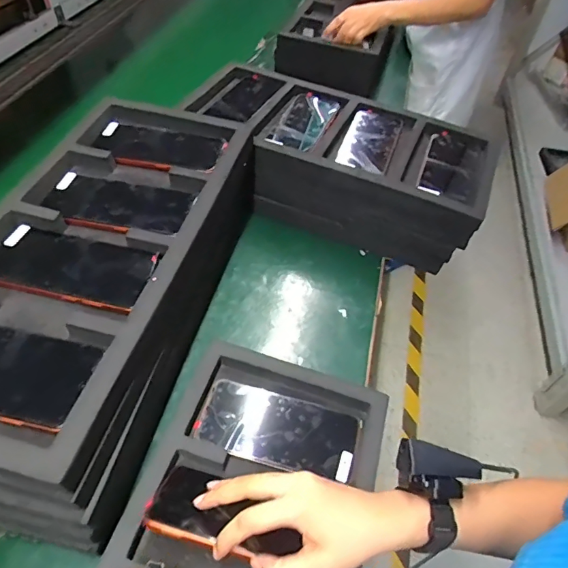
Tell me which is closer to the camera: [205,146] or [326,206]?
[205,146]

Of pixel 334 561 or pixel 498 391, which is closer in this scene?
pixel 334 561

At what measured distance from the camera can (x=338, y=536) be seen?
0.36 m

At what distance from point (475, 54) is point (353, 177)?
2.812 ft

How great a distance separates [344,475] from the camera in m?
0.47

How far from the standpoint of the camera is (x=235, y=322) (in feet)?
1.95

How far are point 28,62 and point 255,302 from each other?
0.94 meters

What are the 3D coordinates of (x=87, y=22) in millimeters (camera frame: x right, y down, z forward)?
(-564, -750, 1282)

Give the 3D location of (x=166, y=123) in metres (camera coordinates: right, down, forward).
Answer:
(-0.168, -0.229, 0.637)

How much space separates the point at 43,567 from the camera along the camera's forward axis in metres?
0.41

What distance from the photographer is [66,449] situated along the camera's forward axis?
324mm

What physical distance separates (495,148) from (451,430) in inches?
37.43

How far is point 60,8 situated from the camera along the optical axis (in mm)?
1224

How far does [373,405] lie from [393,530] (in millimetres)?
146

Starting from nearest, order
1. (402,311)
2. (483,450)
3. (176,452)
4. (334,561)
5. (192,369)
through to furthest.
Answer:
(334,561), (176,452), (192,369), (483,450), (402,311)

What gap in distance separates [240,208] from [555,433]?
120.7 cm

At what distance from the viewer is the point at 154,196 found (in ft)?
1.74

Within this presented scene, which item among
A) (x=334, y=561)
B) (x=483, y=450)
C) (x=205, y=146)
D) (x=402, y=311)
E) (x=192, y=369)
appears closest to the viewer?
(x=334, y=561)

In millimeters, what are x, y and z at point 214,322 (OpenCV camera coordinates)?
(-92, 51, 593)

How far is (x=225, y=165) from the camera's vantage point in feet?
1.83

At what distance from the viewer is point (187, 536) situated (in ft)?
1.25

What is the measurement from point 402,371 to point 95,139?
1145mm
